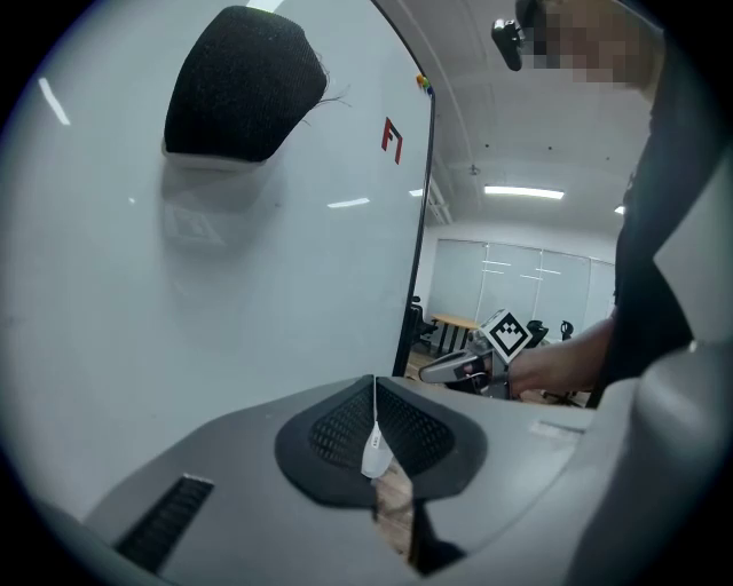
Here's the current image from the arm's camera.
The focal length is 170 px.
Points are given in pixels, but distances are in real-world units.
Straight-line distance, pixel (502, 356) to pixel (509, 242): 387 centimetres.
Pixel (244, 230) and pixel (435, 274) are 384 centimetres apart.
From the look of it, pixel (502, 356) is 22 centimetres from the camera.
Between pixel (443, 158) and pixel (509, 242), the greater distance from the camera belongs to pixel (509, 242).
From where the picture was taken, pixel (244, 230) is about 9 centimetres away.
The distance between the lens and pixel (402, 418) is 8 centimetres.
Along the camera's viewing axis, pixel (388, 375) is 33 centimetres out.
The distance between the lens and pixel (435, 274) is 359 centimetres.
